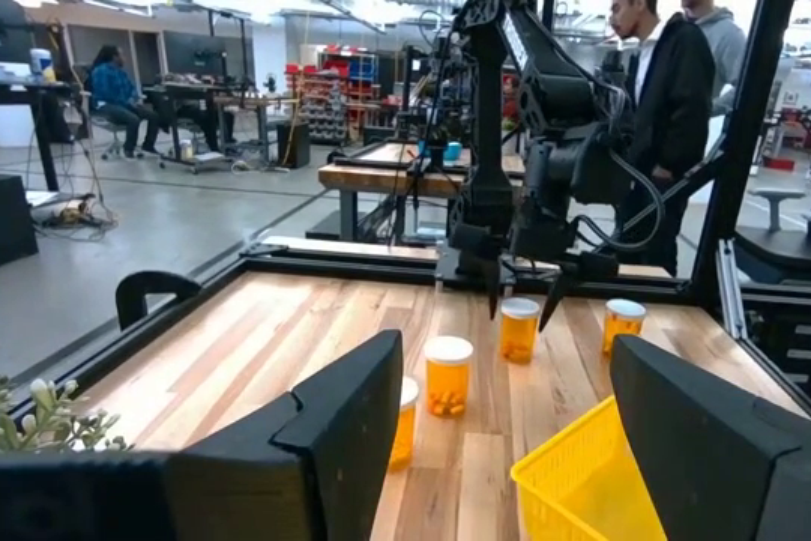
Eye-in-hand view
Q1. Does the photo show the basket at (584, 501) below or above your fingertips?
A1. below

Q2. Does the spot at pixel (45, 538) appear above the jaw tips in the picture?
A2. no

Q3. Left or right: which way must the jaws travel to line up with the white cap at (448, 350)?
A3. left

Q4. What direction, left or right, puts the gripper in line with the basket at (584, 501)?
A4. right

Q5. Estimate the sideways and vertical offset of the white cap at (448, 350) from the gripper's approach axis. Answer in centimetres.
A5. 3.2 cm to the left and 16.4 cm down

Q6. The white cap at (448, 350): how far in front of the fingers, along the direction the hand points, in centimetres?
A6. 30.3 cm

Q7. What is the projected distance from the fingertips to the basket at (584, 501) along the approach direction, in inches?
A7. 7.6 in

